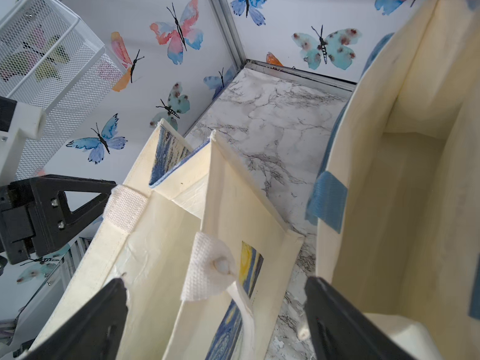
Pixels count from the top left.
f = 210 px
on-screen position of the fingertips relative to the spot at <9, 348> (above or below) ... above
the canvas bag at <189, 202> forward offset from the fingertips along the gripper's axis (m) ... 0.114
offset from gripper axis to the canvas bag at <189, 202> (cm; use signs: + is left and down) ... [2.3, 3.1]
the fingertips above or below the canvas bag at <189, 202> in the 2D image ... below
